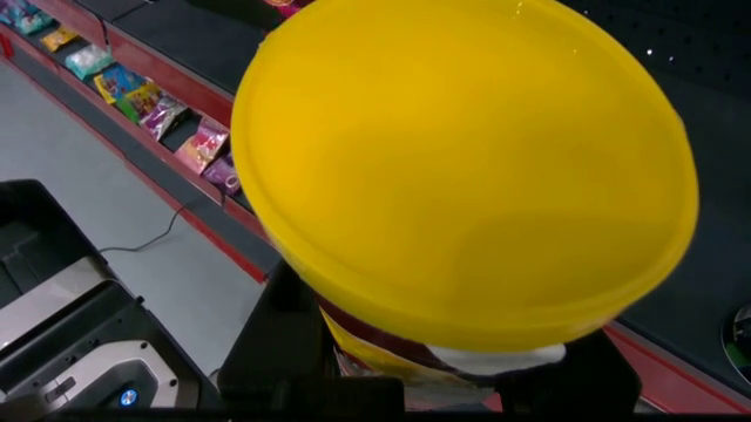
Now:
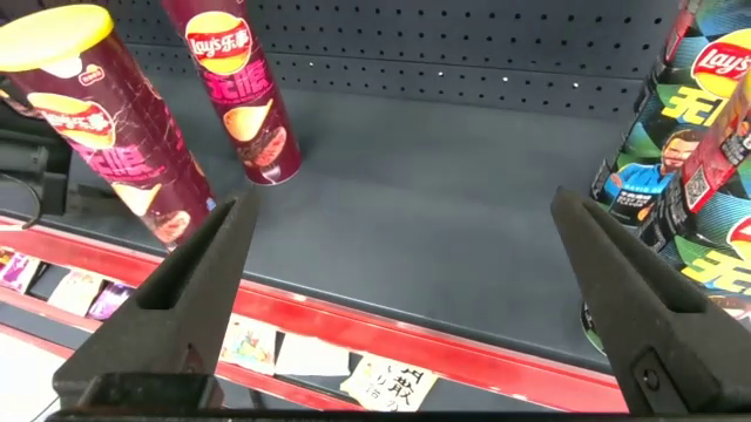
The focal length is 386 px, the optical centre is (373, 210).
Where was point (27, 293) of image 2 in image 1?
[160, 142]
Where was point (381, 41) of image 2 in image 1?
out of view
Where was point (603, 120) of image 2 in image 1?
out of view
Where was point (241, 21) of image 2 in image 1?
out of view
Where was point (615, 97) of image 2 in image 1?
out of view
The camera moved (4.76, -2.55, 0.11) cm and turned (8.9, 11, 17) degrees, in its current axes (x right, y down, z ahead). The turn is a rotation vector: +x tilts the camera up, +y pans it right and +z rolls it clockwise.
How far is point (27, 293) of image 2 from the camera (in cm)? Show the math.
In image 1: (160, 142)
Lens distortion: small
Without the rotation = (160, 142) rotated by (-8.9, -11, -17) degrees = (49, 283)
Shift in x = 49 - 27 = 22 px
Pixels from centre = 49 - 373 = -324 px
Depth = (focal length · move right - pixels from centre · move ahead) / shift = (386 · 4.76 - (-324) · 0.11) / 22 = (1837.36 - (-35.64)) / 22 = 1873 / 22 = 85.1 cm
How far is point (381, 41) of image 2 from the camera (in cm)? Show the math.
In image 1: out of view, so can't triangulate
Estimated depth ≈ 45.4 cm
